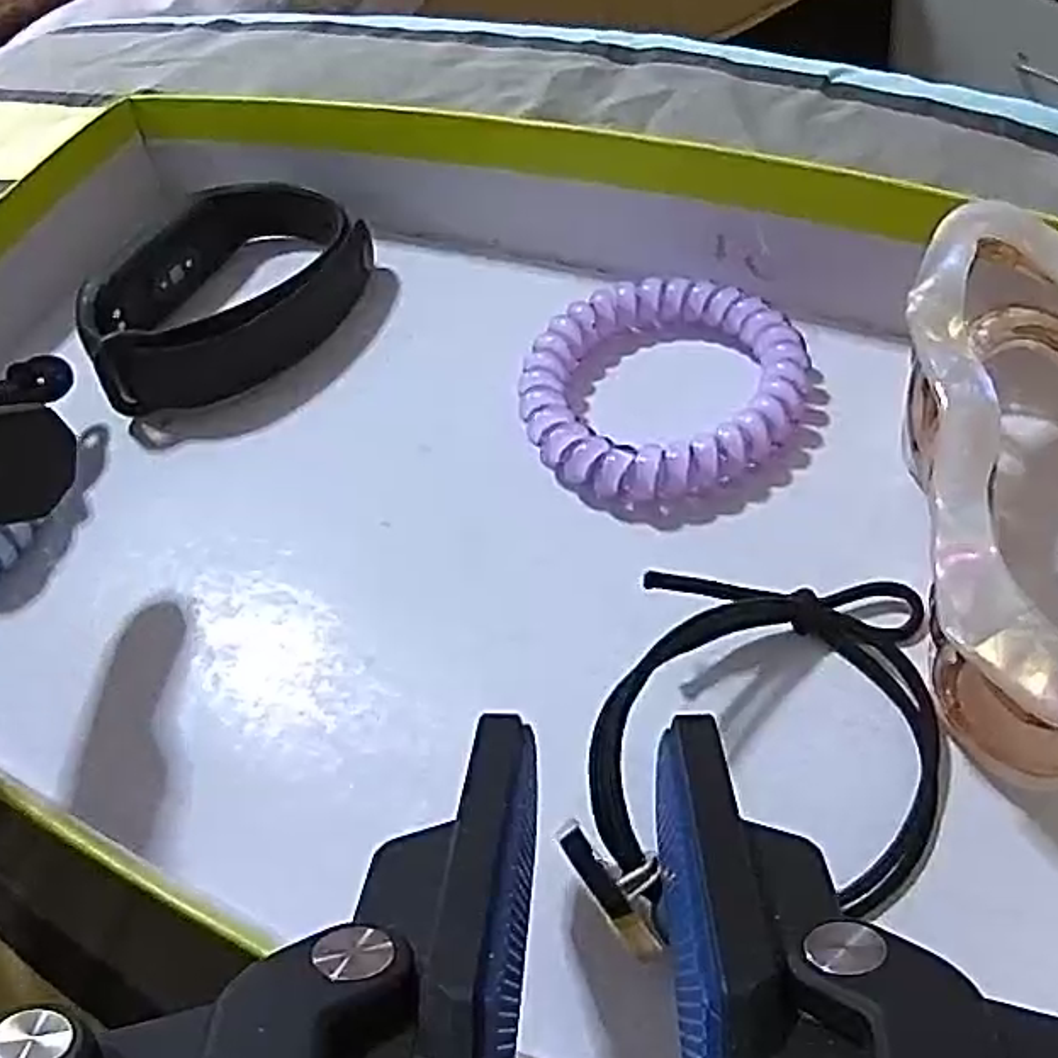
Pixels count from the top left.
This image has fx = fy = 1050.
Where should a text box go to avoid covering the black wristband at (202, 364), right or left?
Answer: Right
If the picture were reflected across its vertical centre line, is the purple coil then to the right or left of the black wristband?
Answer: Left
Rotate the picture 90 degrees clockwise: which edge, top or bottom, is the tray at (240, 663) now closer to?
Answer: Top
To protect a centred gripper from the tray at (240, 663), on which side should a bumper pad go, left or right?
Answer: Left
